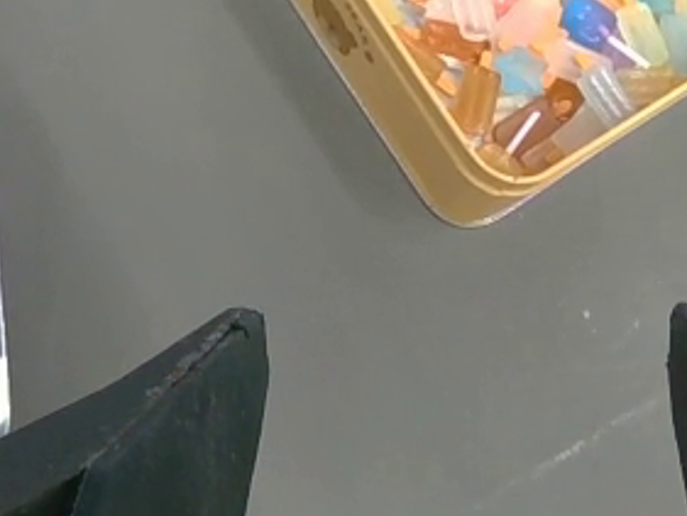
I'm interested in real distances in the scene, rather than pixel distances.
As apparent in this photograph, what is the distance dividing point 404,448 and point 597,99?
0.496 ft

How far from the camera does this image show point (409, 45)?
35.5 cm

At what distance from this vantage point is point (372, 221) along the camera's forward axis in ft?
1.15

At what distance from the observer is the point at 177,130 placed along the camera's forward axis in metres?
0.34

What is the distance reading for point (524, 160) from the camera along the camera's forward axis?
1.161ft

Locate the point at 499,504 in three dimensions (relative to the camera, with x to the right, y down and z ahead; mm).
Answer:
(56, 87, 339)

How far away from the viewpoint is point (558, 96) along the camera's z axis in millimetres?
363

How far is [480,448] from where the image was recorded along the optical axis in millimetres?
342

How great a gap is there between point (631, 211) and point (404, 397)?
119 millimetres

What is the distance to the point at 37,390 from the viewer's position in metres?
0.32

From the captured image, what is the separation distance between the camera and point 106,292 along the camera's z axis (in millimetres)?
330

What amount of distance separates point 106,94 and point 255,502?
0.490 feet

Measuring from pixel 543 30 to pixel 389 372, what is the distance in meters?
0.15

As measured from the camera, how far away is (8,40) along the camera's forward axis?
34.1 cm

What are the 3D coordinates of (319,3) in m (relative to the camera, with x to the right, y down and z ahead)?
(-0.008, -0.092, 0.344)

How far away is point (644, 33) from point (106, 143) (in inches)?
8.36

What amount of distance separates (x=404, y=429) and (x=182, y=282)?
0.09m

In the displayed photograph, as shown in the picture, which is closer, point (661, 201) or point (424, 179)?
point (424, 179)

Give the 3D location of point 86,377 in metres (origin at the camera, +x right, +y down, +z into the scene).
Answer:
(-0.082, 0.038, 0.324)

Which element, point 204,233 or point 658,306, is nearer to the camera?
point 204,233
